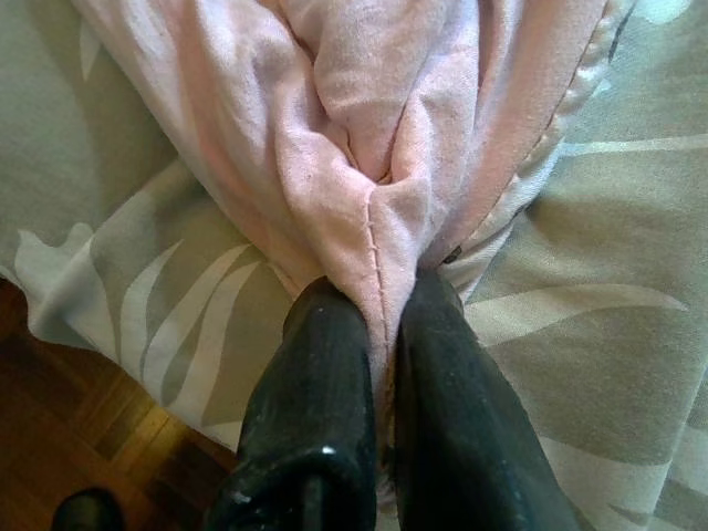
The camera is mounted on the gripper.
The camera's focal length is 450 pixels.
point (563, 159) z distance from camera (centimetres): 9.5
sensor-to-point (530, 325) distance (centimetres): 9.6
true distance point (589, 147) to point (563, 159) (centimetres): 0.6
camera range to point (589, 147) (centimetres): 9.5
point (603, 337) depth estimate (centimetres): 9.2
